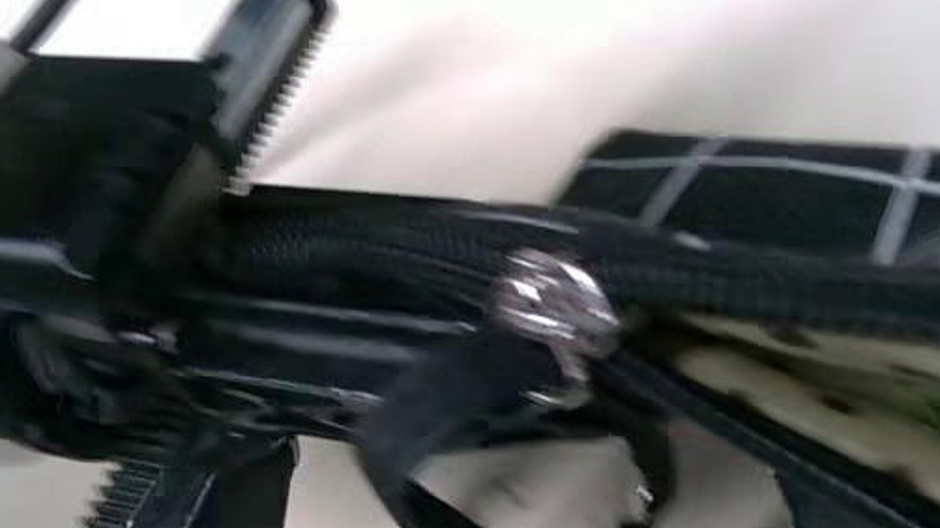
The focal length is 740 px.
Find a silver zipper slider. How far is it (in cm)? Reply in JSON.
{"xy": [549, 300], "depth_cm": 7.2}
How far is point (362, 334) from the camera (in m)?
0.085
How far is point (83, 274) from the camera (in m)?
0.079
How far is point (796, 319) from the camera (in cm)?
6.4
